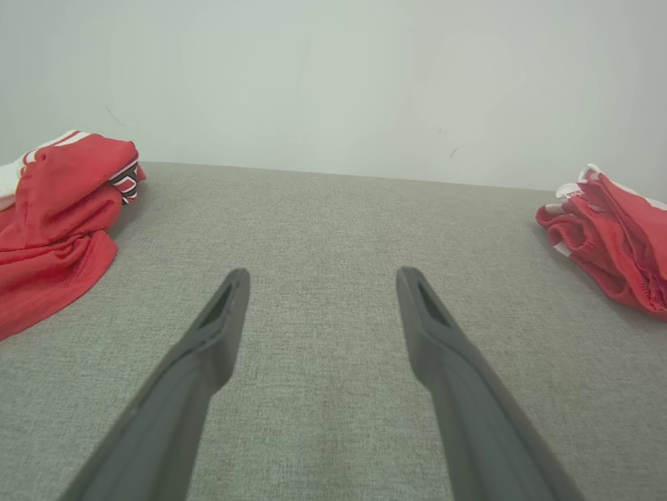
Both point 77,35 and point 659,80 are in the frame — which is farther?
point 659,80

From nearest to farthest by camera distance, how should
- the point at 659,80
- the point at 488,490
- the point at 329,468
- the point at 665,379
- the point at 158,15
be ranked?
the point at 488,490
the point at 329,468
the point at 665,379
the point at 158,15
the point at 659,80

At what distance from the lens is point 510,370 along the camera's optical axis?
0.220 m

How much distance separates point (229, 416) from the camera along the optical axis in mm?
182

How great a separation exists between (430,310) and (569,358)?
197mm

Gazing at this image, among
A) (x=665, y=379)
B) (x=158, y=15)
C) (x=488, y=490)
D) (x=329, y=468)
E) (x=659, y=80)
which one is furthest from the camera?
(x=659, y=80)

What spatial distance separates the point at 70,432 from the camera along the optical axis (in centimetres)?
16.8

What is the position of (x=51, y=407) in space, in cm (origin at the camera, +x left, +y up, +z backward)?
(15.0, -8.4, -17.5)

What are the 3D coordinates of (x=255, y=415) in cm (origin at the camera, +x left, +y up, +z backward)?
(4.1, -8.8, -18.4)

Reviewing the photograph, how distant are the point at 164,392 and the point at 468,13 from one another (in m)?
0.655

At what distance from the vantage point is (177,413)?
0.062m

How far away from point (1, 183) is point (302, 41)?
451 millimetres

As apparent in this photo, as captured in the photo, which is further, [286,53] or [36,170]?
[286,53]

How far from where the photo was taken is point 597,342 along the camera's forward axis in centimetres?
24.4

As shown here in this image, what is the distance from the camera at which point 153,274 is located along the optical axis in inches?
10.27

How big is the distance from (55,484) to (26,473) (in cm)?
1.7

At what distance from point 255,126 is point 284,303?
45.6 cm

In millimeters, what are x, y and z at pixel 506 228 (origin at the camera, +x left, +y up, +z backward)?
(-173, 22, -363)

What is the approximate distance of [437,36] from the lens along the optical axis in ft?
1.837

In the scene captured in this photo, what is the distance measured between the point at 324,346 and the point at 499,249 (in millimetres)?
197

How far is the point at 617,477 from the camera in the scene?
0.584 ft

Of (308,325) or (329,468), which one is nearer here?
(329,468)

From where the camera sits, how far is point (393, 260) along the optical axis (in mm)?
295
